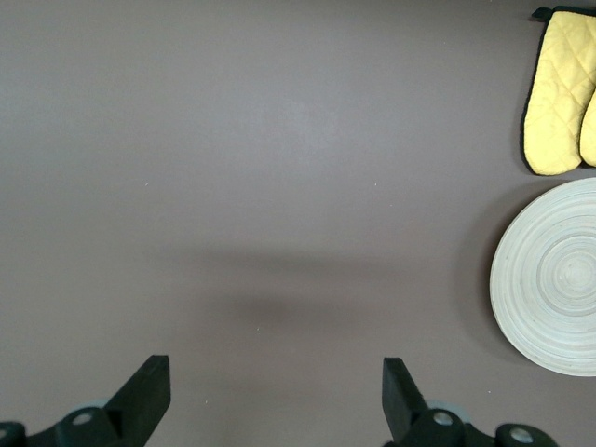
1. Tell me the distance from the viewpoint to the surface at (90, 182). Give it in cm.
53.9 cm
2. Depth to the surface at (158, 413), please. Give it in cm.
14.0 cm
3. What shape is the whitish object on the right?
Round, like a disc
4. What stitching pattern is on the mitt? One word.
Quilted
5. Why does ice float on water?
Ice floats because it is less dense than liquid water.
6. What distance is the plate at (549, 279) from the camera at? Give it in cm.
53.9 cm
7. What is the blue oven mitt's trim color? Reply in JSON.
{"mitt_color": "yellow", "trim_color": "black", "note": "The mitt is yellow, not blue."}
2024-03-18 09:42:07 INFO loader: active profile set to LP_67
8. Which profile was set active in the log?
LP_67
